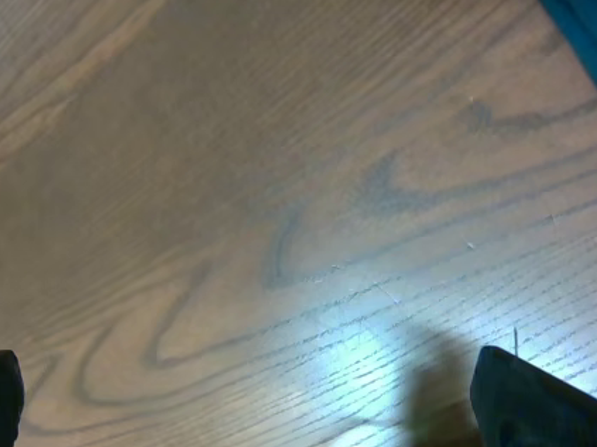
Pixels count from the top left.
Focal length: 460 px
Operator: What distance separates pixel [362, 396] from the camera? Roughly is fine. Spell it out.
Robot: thirteen inches
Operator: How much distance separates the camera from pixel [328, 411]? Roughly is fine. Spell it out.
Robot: fourteen inches
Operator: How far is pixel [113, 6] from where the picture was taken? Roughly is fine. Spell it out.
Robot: fourteen inches
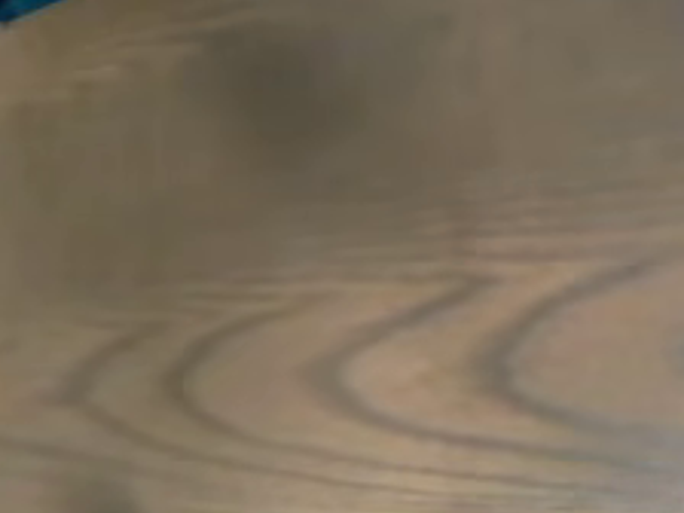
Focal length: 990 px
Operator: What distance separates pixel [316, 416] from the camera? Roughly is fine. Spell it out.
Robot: twenty inches
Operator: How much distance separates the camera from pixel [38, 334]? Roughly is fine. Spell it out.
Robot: twenty-six inches
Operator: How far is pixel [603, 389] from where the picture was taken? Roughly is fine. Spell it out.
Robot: sixteen inches
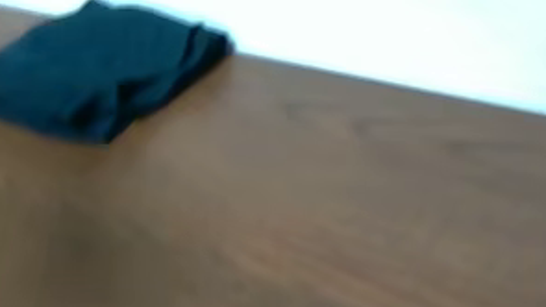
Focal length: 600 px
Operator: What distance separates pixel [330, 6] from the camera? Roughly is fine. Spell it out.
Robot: twenty-nine inches
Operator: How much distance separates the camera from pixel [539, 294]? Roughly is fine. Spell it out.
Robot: nineteen inches
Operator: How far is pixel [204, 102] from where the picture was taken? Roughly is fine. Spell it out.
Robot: twenty-nine inches
